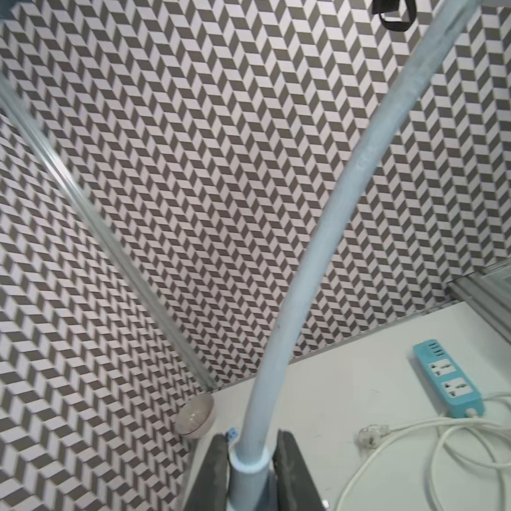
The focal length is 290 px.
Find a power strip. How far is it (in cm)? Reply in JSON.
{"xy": [447, 378], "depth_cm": 50.0}
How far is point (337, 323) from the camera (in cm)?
81.4
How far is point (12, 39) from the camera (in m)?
0.61
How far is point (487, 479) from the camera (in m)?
0.40
